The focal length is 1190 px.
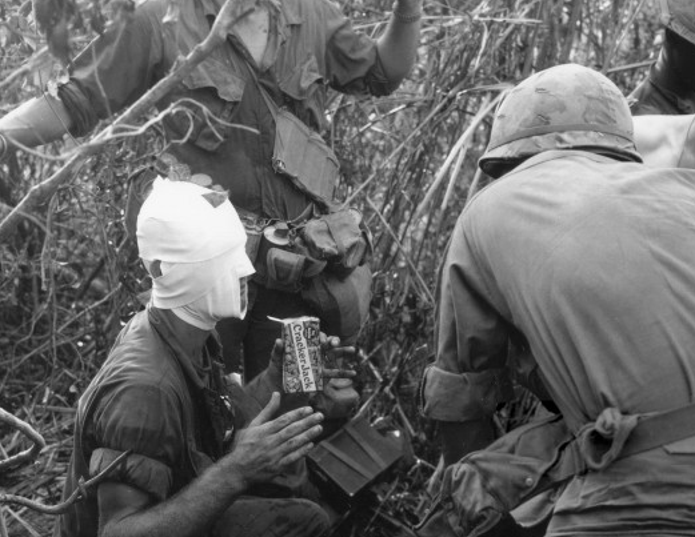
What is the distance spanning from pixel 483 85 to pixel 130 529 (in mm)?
2639

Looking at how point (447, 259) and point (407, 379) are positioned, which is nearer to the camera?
point (447, 259)

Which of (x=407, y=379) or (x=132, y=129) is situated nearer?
(x=132, y=129)

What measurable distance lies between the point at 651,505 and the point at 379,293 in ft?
8.42

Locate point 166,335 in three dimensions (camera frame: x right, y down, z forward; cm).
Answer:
(-46, 17, 305)

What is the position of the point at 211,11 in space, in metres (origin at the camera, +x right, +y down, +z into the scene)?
(-0.43, -0.82, 3.85)

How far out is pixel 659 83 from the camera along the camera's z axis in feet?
13.0

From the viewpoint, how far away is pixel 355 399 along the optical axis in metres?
3.70

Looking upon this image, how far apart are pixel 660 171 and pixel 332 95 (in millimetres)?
2670

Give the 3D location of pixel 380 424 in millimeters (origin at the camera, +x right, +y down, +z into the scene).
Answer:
(130, 608, 4630)

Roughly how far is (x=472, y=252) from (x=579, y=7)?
92.3 inches

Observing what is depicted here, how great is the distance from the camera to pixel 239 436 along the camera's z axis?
300 centimetres

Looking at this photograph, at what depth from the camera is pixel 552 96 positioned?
2.83 m

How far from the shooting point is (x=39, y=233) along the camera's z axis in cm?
506

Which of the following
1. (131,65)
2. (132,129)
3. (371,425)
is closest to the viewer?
(132,129)

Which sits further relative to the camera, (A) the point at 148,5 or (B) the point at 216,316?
(A) the point at 148,5

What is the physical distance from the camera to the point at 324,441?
4.04 metres

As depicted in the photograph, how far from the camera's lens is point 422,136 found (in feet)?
16.1

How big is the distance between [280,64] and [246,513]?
1.47m

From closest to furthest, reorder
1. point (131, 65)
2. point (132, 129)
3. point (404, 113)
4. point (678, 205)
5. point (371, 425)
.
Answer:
1. point (678, 205)
2. point (132, 129)
3. point (131, 65)
4. point (371, 425)
5. point (404, 113)

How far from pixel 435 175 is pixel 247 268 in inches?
76.1

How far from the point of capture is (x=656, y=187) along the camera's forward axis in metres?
2.58

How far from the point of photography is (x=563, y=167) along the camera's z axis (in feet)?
8.81
